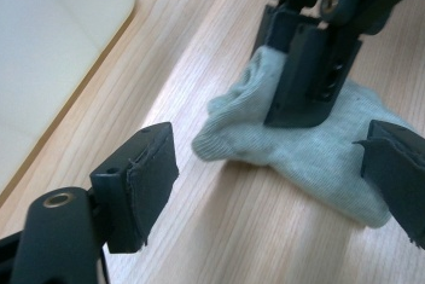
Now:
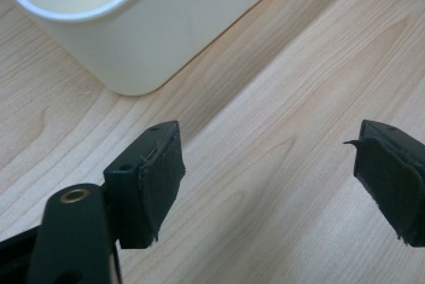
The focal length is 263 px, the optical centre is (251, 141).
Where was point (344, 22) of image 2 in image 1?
hidden
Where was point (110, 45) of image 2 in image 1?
out of view
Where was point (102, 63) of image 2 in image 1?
out of view
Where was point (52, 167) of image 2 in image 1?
out of view
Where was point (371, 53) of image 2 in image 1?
[193, 244]
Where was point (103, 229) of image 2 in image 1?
on the gripper
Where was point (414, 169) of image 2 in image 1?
on the gripper
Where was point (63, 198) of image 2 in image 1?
on the gripper
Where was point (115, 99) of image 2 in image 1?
out of view
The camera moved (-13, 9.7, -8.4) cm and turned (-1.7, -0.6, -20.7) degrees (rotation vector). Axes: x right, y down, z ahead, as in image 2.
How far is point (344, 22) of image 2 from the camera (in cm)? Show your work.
In image 1: hidden, so can't triangulate
Depth ≈ 20.9 cm
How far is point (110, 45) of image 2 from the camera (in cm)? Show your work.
In image 1: out of view, so can't triangulate
Depth ≈ 12.1 cm
